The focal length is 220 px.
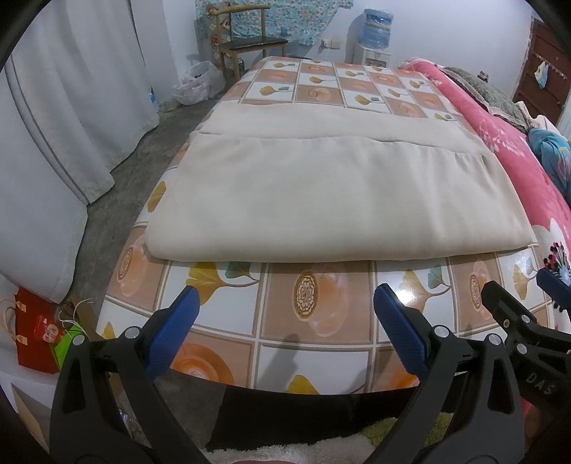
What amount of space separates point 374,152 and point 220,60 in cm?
178.9

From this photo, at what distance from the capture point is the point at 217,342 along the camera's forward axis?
16.4 centimetres

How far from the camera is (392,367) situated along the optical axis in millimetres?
147

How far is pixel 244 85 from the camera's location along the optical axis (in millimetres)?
407

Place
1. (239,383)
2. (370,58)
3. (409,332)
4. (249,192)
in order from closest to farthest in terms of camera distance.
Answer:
(409,332) < (239,383) < (249,192) < (370,58)

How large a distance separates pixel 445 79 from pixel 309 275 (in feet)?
2.653

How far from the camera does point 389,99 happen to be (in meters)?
0.403

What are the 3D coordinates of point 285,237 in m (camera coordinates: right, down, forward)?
(-0.002, 0.008, 0.185)

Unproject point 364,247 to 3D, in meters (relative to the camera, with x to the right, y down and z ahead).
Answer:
(0.066, 0.016, 0.181)

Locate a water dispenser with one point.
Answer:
(375, 32)

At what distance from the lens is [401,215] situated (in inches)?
7.20

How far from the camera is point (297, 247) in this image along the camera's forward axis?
0.606 ft

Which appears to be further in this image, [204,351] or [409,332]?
[204,351]

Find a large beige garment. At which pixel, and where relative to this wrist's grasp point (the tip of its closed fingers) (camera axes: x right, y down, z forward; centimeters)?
[321,192], offset (3.2, -6.8, 7.2)

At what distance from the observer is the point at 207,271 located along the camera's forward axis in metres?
0.198

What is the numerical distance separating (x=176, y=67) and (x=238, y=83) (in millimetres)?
1354

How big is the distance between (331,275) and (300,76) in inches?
19.03

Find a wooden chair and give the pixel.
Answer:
[246,39]

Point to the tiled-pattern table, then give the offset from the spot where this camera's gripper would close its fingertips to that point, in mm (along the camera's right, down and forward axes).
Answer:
[314, 306], offset (23, 33, 51)

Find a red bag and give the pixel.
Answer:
(36, 328)

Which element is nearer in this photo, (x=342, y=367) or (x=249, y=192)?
(x=342, y=367)

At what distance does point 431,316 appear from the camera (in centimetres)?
16.8
